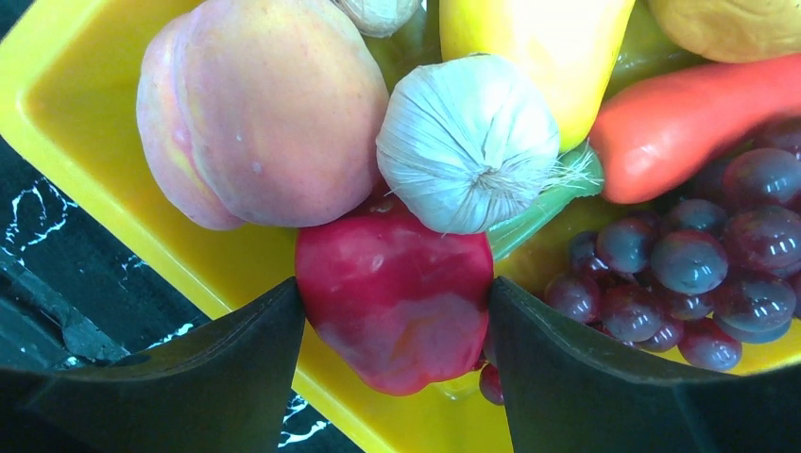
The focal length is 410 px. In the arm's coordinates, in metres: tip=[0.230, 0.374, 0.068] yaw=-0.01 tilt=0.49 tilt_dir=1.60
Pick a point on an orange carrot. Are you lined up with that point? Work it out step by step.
Orange carrot: at (690, 113)
Spot straight below the gripper: (379, 279)
Gap right in the image ≈ 0.105 m
Gap up in the image ≈ 0.058 m
Image right, in the arm's axes = (cos(yaw), sin(yaw)) = (cos(-0.01), sin(-0.01)) = (1.000, -0.010)
Image up, in the arm's axes = (-sin(yaw), cos(yaw)) = (0.010, 1.000)
Move = gap right × image right + gap up × image up = 0.105 × (1.000, -0.010) + 0.058 × (0.010, 1.000) = (0.106, 0.057) m
Goal = tip + move = (0.230, 0.374) + (0.106, 0.057) = (0.336, 0.431) m
Distance to move = √(0.106² + 0.057²) = 0.120 m
Lined up (within 0.02 m)? 0.120 ≥ 0.02, so no
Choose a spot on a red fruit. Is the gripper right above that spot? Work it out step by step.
Red fruit: at (398, 292)
Spot straight below the gripper: (379, 279)
Gap right in the image ≈ 0.007 m
Gap up in the image ≈ 0.009 m (as if seen from straight overhead; perspective puts the point's pixel below the landing spot)
Image right, in the arm's axes = (cos(yaw), sin(yaw)) = (cos(-0.01), sin(-0.01)) = (1.000, -0.010)
Image up, in the arm's axes = (-sin(yaw), cos(yaw)) = (0.010, 1.000)
Move = gap right × image right + gap up × image up = 0.007 × (1.000, -0.010) + 0.009 × (0.010, 1.000) = (0.007, 0.009) m
Goal = tip + move = (0.230, 0.374) + (0.007, 0.009) = (0.237, 0.383) m
Distance to move = √(0.007² + 0.009²) = 0.011 m
Lined up (within 0.02 m)? 0.011 < 0.02, so yes
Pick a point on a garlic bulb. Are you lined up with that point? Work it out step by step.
Garlic bulb: at (467, 142)
Spot straight below the gripper: (379, 279)
Gap right in the image ≈ 0.023 m
Gap up in the image ≈ 0.054 m
Image right, in the arm's axes = (cos(yaw), sin(yaw)) = (cos(-0.01), sin(-0.01)) = (1.000, -0.010)
Image up, in the arm's axes = (-sin(yaw), cos(yaw)) = (0.010, 1.000)
Move = gap right × image right + gap up × image up = 0.023 × (1.000, -0.010) + 0.054 × (0.010, 1.000) = (0.024, 0.054) m
Goal = tip + move = (0.230, 0.374) + (0.024, 0.054) = (0.254, 0.428) m
Distance to move = √(0.024² + 0.054²) = 0.059 m
Lined up (within 0.02 m)? 0.059 ≥ 0.02, so no
